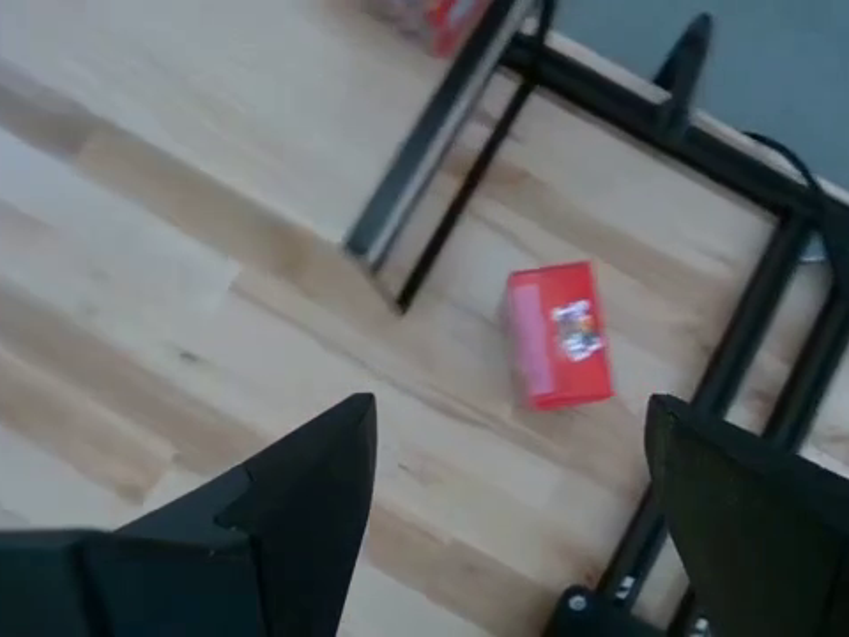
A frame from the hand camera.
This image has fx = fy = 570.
the black frame rail at [738, 195] left/right from fingers = 20cm to the right
the red box at [561, 337] left/right from fingers = 4cm to the right
end effector to the red box at [561, 337] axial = 17cm
fingers to the black frame rail at [738, 195] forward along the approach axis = 34cm
